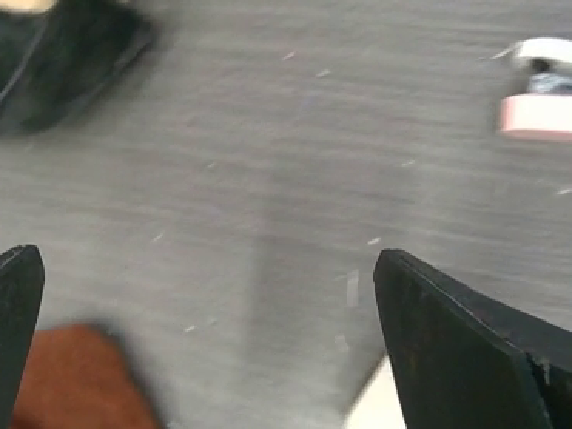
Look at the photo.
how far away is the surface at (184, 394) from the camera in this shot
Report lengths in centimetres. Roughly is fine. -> 31 centimetres
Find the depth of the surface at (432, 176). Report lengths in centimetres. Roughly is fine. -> 30 centimetres
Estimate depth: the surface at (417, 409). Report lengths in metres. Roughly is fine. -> 0.13 metres
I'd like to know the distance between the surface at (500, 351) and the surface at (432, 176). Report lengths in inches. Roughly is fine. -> 8 inches
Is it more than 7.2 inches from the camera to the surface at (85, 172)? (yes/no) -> Yes
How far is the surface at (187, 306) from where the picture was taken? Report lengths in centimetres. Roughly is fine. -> 31 centimetres
